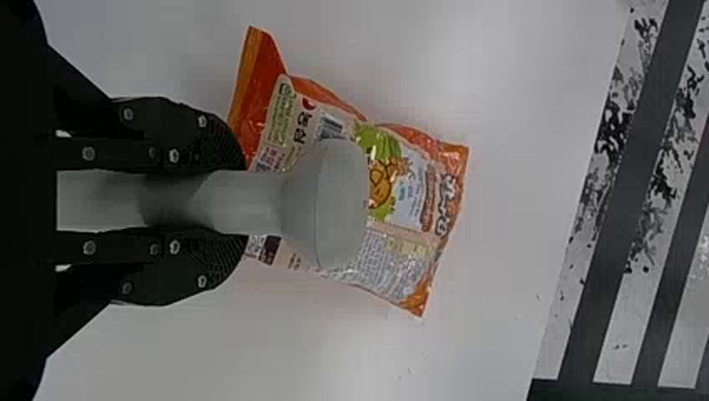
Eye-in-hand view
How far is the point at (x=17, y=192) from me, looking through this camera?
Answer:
11.7 centimeters.
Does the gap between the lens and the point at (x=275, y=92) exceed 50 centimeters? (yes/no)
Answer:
No.
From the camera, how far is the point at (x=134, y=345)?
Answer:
27.0 centimeters.
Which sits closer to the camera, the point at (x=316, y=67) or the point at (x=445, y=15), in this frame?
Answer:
The point at (x=316, y=67).
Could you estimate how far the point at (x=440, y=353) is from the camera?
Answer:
41.1 centimeters.
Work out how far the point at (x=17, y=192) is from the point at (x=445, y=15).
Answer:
36.8 centimeters.
